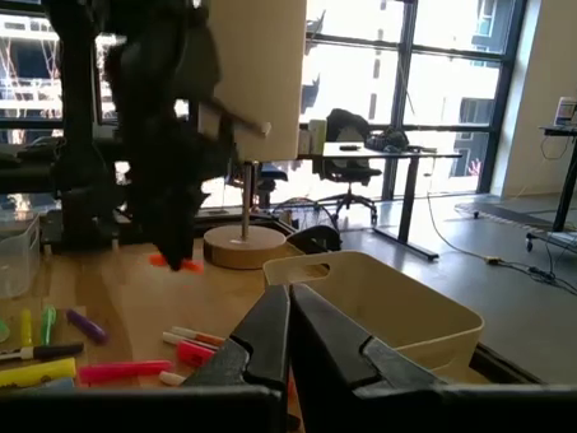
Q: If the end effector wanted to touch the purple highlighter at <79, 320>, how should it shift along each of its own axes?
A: 20.8cm left, 20.4cm down and 30.5cm forward.
